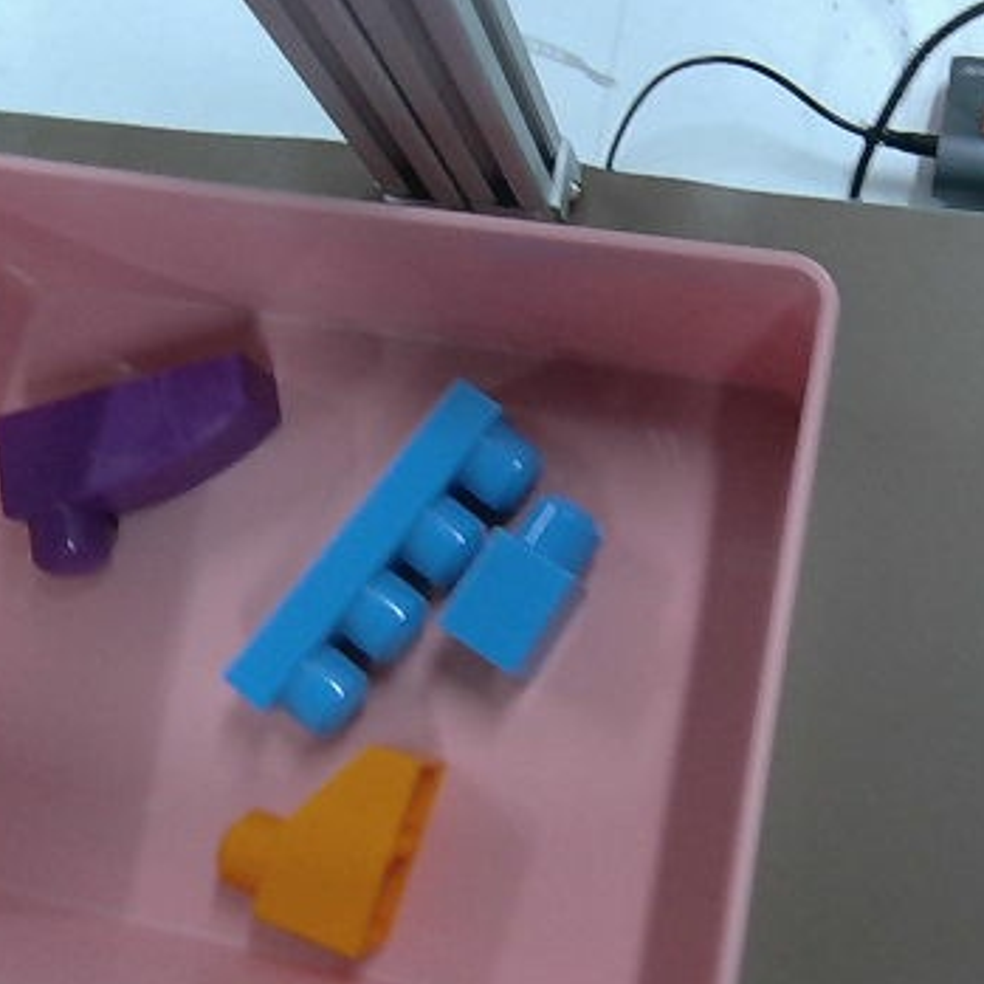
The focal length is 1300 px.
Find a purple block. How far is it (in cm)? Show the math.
Pixel: (94, 455)
Edges: (5, 504), (266, 432)
Size in pixels = sqrt((266 - 5)**2 + (504 - 432)**2) = 271 px
Real size ~ 9.2 cm
Distance = focal length * real size / size in pixels = 1300 * 9.2 / 271 = 44.1 cm
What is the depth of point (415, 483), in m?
0.439
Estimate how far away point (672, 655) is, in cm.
44.6
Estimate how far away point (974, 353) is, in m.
0.456
